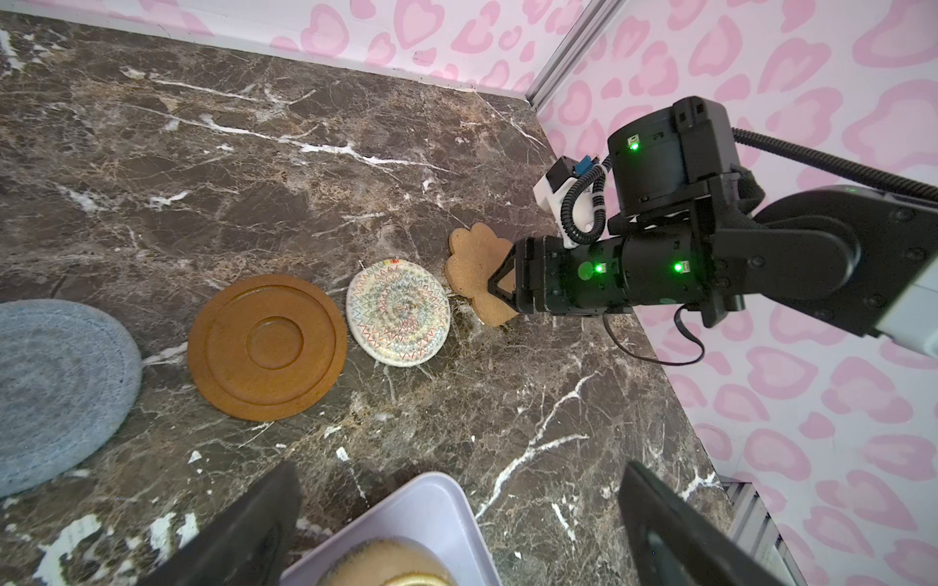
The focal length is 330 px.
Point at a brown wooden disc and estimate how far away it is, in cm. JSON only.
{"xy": [268, 343], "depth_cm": 25.9}
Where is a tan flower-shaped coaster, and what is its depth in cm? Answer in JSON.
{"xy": [480, 251], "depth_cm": 40.5}
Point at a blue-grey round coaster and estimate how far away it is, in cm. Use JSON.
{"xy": [70, 355], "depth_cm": 20.4}
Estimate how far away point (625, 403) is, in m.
0.439
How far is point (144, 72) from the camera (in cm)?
29.8
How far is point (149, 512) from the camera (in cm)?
20.1
